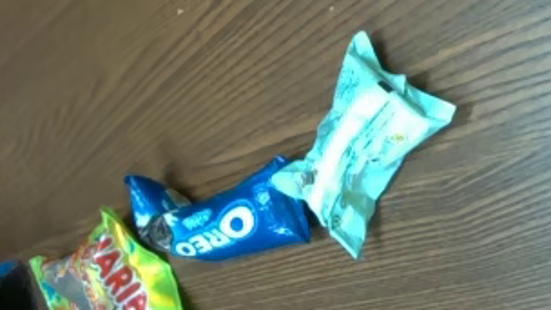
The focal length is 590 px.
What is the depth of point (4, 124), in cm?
68.1
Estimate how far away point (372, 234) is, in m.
0.39
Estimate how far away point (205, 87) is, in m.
0.48
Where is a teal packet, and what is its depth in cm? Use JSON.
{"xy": [385, 116], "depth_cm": 33.7}
